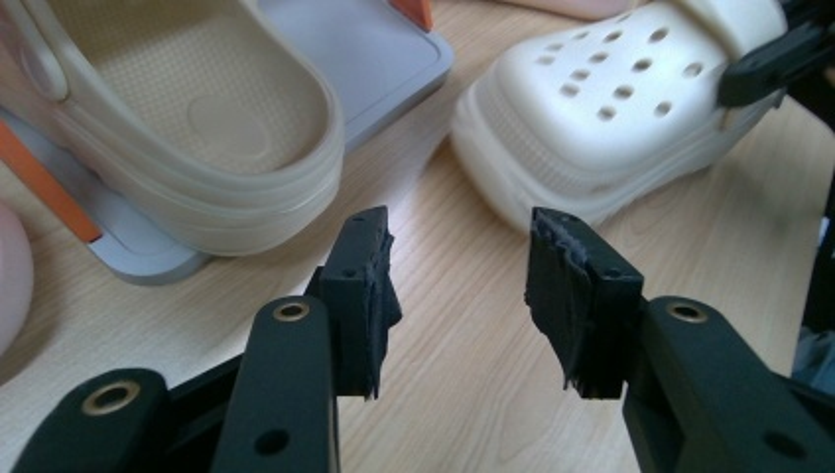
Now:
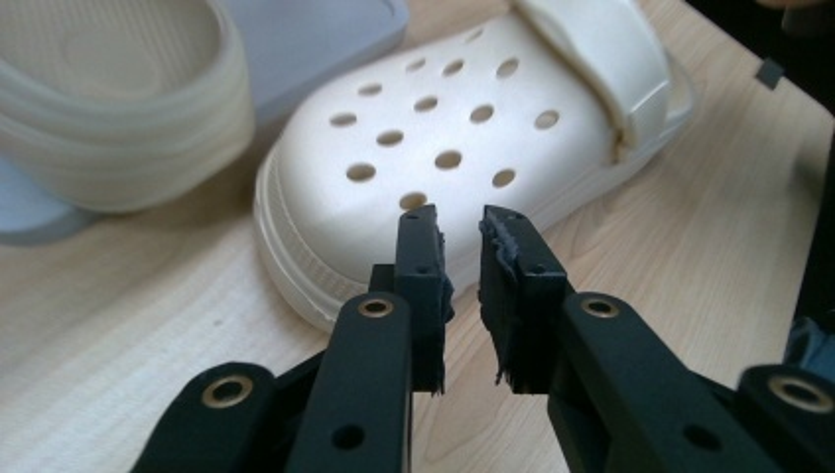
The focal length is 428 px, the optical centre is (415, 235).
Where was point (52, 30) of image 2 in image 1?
[179, 103]
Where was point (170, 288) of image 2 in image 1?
hidden
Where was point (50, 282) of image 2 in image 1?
[181, 317]
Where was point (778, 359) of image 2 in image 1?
[789, 365]
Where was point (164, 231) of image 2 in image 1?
[265, 268]
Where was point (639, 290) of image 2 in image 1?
hidden
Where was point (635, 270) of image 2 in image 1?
[661, 288]
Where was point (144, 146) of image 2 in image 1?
[274, 207]
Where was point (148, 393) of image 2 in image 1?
hidden
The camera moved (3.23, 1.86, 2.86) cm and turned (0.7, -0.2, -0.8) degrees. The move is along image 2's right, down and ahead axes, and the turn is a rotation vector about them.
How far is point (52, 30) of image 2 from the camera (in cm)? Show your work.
In image 1: (179, 103)
Lens distortion: small
Without the rotation = (179, 103) rotated by (-0.7, 0.2, 0.8) degrees = (184, 106)
Parallax in x = 184 − 52 = 132 px
Pixels from centre = 184 − 415 = -231 px
Depth = (focal length × move right − pixels from centre × move ahead) ÷ parallax = (428 × 3.23 − (-231) × 2.86) ÷ 132 = (1382.44 − (-660.66)) ÷ 132 = 2043.1 ÷ 132 = 15.5 cm
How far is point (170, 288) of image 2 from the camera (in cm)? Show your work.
In image 1: hidden, so can't triangulate
Depth by eye ≈ 16.5 cm
